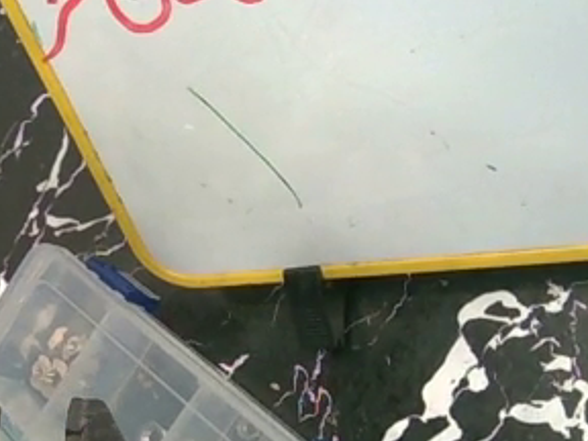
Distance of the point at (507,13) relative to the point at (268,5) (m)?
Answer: Approximately 0.06 m
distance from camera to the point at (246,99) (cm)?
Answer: Approximately 29 cm
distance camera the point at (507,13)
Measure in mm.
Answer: Approximately 252 mm
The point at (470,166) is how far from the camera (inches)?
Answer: Approximately 11 in
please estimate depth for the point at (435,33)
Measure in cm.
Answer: Approximately 26 cm
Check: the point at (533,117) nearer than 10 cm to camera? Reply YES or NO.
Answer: NO
